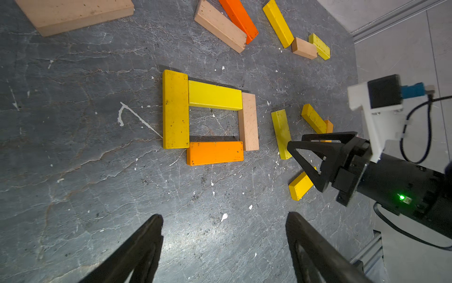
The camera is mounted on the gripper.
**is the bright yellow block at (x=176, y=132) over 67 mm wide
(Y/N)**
N

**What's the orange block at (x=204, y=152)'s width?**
27 mm

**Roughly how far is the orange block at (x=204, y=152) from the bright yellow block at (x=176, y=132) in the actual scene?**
45 mm

